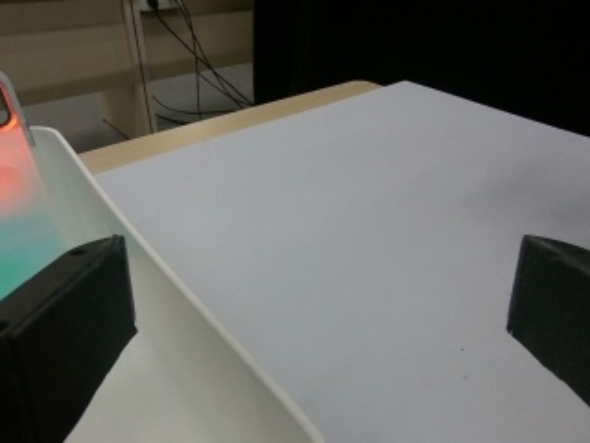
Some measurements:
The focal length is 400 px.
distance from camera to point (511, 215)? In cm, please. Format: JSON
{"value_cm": 38}

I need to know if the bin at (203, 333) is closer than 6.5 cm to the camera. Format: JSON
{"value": false}

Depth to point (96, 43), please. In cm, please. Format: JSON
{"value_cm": 135}

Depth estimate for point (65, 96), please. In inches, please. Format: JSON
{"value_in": 53}

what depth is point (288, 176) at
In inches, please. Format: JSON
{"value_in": 16}

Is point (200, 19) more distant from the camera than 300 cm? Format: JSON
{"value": false}

